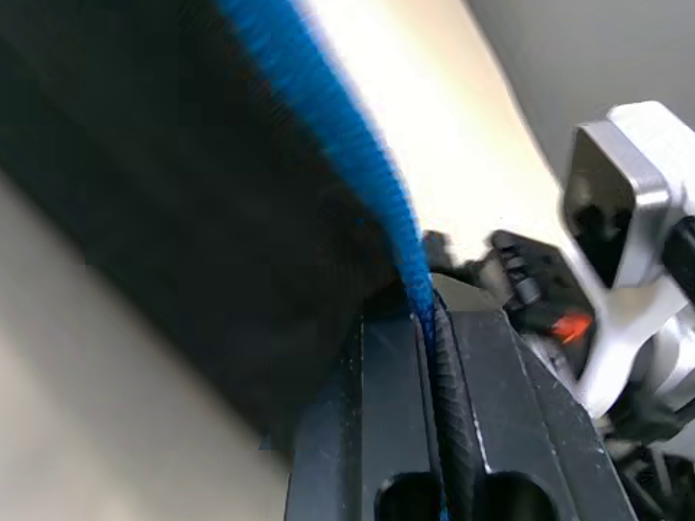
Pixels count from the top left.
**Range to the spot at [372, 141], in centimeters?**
approximately 7.7 centimeters

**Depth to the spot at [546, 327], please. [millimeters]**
approximately 176 millimeters

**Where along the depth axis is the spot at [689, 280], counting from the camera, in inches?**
approximately 5.7 inches

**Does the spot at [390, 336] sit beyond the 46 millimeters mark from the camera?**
yes

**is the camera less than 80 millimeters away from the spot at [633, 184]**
no

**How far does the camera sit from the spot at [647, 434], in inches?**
approximately 8.0 inches

